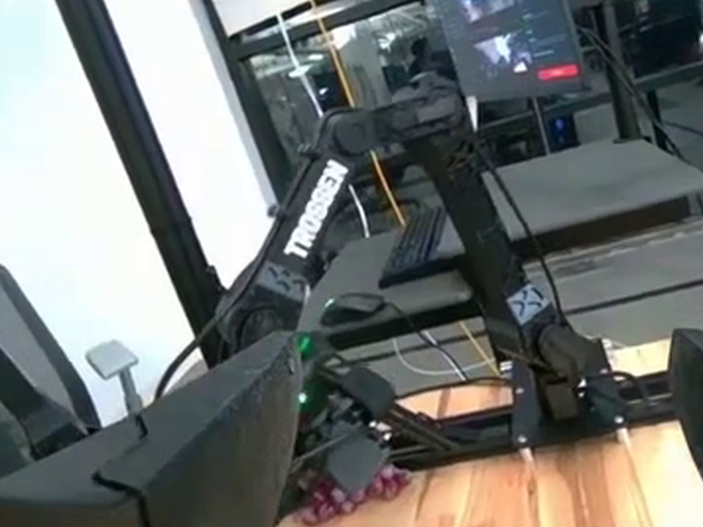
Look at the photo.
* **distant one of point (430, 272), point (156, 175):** point (430, 272)
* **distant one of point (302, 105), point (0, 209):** point (302, 105)
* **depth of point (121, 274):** 2.9 m
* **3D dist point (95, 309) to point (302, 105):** 1.7 m
